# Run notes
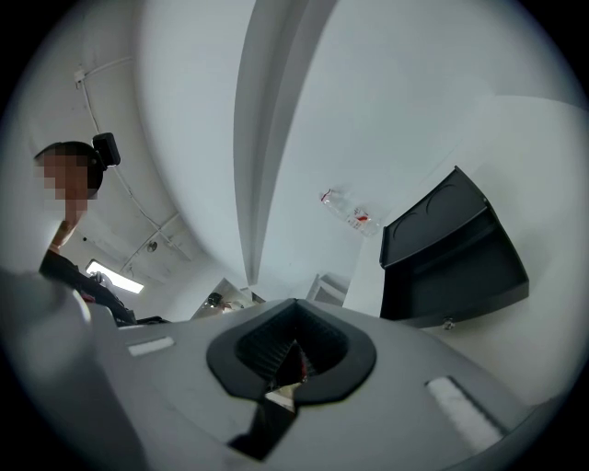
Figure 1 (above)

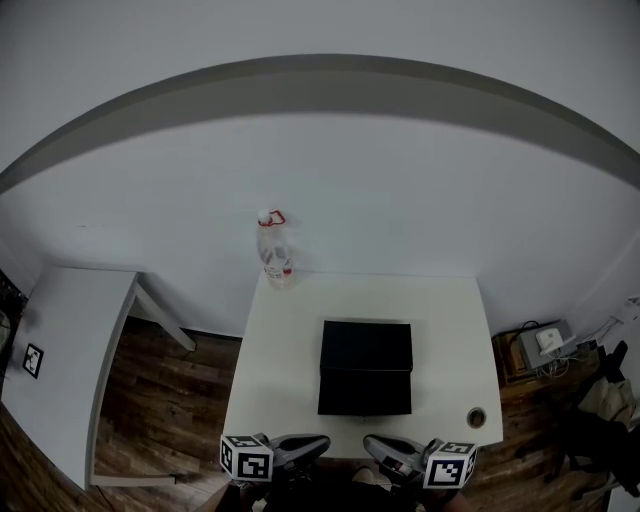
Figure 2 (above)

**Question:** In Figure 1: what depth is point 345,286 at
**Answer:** 44.6 inches

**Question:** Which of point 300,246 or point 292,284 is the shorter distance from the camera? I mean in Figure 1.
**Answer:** point 300,246

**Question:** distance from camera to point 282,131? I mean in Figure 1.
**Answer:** 19.9 inches

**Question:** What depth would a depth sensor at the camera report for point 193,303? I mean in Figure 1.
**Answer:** 92.0 inches

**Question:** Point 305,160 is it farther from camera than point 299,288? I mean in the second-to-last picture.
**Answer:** no

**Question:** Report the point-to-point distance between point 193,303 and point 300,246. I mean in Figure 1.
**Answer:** 113.1 inches

